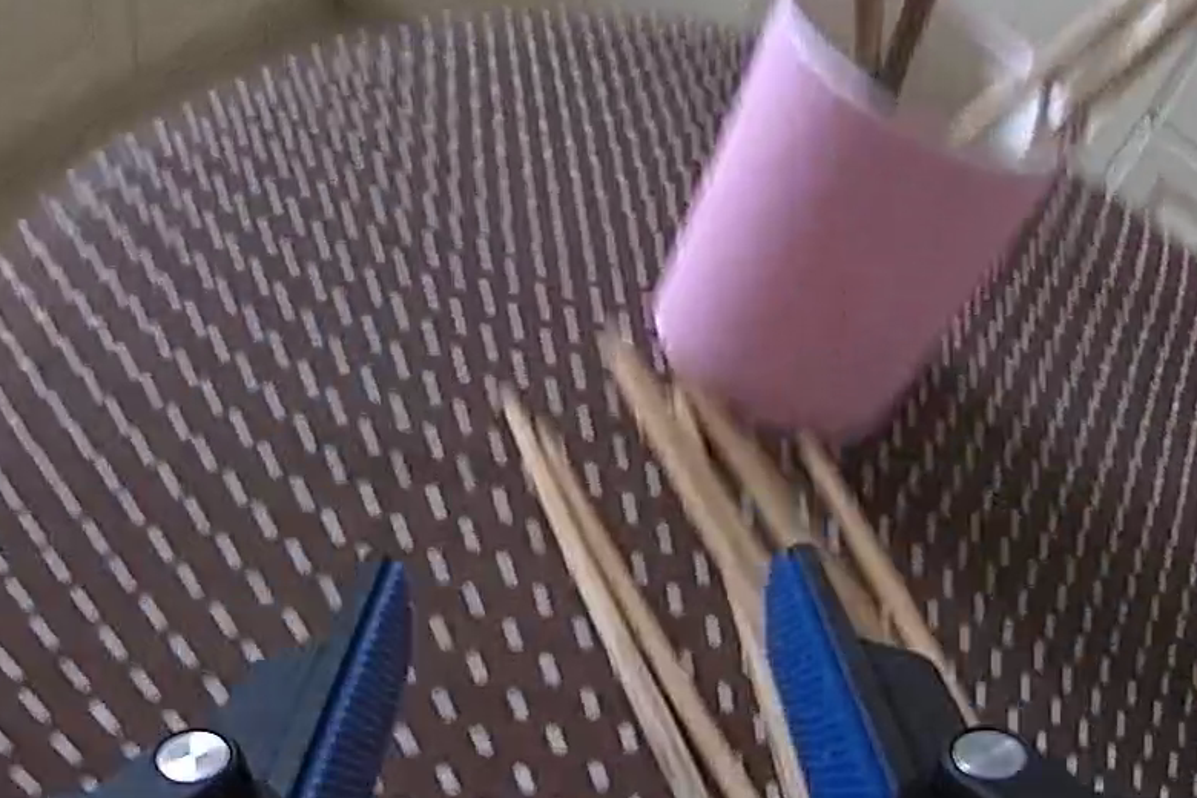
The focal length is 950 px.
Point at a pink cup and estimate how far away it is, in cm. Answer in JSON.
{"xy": [835, 241], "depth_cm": 22.8}
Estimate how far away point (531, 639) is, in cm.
20.8
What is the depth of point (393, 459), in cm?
23.1
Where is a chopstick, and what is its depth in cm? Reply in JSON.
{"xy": [579, 531], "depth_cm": 22.9}
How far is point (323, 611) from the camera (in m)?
0.200
